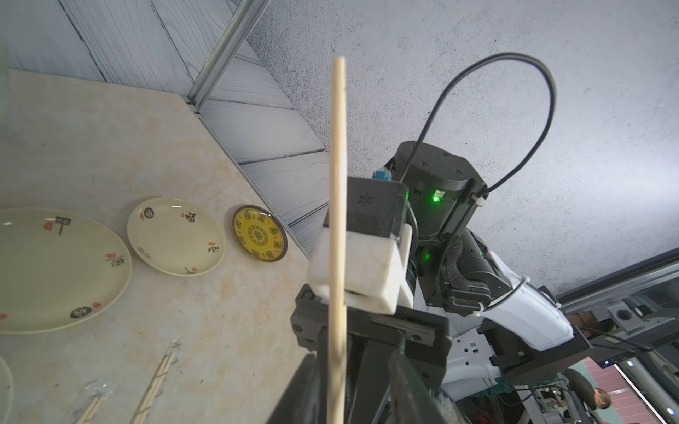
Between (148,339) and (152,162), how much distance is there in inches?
12.44

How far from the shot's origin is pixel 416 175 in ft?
0.502

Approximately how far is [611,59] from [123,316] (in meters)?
0.914

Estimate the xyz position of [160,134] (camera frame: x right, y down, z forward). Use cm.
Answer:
(-40.3, -18.1, 50.8)

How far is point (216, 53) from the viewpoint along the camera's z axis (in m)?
0.600

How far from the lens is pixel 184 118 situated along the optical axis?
0.592 metres

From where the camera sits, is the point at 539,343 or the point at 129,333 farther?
the point at 539,343

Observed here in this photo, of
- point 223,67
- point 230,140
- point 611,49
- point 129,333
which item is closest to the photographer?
point 129,333

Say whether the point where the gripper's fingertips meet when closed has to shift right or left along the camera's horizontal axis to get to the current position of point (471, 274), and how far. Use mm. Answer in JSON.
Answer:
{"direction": "right", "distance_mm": 111}

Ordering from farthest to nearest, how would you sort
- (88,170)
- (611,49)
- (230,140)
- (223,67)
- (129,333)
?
(230,140)
(223,67)
(611,49)
(88,170)
(129,333)

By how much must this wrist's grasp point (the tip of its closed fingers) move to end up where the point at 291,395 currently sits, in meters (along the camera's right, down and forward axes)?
(-0.017, -0.004, -0.027)

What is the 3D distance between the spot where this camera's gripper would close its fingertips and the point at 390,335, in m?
0.047

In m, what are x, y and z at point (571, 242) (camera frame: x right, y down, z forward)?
(0.541, 0.039, 0.574)

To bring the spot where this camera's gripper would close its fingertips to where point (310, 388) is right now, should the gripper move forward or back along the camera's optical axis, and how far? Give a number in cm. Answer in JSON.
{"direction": "back", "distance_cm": 2.4}

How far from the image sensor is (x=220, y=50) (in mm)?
597

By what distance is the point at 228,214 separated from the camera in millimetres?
544

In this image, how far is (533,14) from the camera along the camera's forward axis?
461mm

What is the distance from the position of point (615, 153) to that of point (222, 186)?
2.850ft

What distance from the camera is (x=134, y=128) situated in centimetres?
47.0

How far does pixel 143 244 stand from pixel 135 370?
0.171 metres

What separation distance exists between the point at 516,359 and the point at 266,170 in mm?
687

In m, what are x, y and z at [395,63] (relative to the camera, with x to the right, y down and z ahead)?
(0.111, -0.348, 0.547)

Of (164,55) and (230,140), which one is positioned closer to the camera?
(164,55)

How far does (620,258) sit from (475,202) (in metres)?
0.677

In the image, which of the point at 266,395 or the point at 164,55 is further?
the point at 164,55

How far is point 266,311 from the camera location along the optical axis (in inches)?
19.46

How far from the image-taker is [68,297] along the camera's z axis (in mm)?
285
